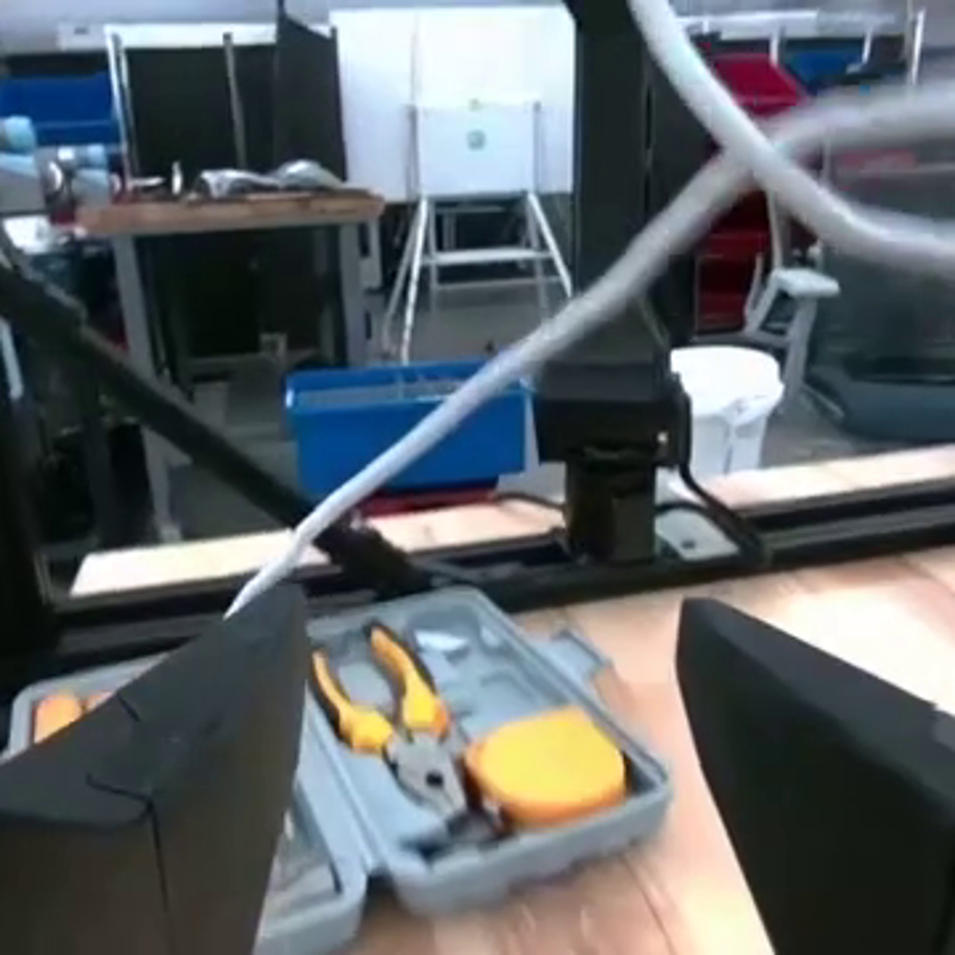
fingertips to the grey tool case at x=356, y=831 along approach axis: 16 cm
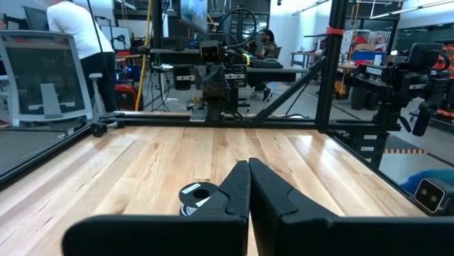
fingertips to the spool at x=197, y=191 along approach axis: 22 cm
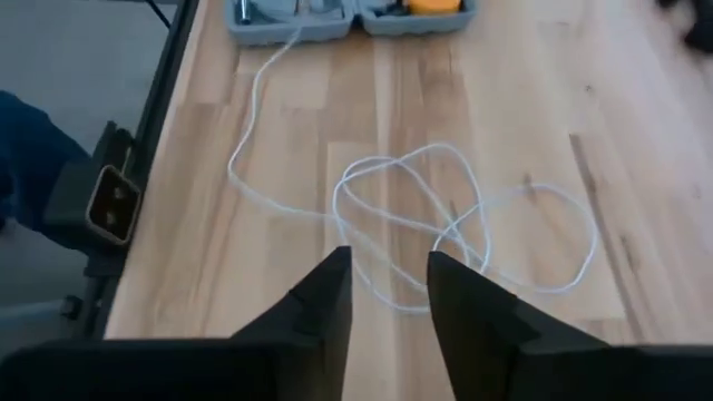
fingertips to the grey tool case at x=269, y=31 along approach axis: 27 cm
